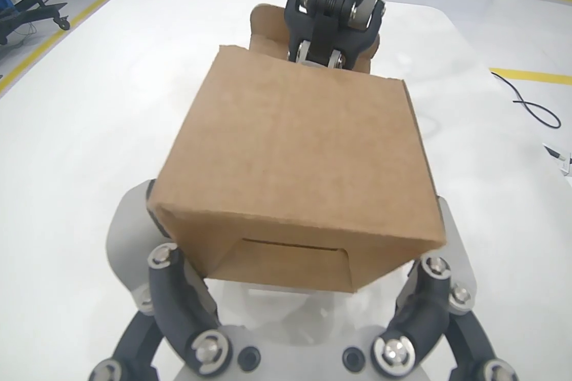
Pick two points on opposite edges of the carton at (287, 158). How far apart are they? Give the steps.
Real span ≈ 8.4 cm
Opposite edges: (184, 121), (439, 213)
Span in the image = √((439 - 184)² + (213 - 121)²) = 271 px
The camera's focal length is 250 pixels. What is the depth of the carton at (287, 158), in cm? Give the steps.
Distance = focal length · real span / span in the image = 250 · 8.4 / 271 = 7.7 cm
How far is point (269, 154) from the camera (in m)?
0.076
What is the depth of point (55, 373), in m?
0.118
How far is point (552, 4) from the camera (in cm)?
205.9
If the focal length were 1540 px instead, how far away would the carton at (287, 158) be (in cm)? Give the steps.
Distance = focal length · real span / span in the image = 1540 · 8.4 / 271 = 47.7 cm
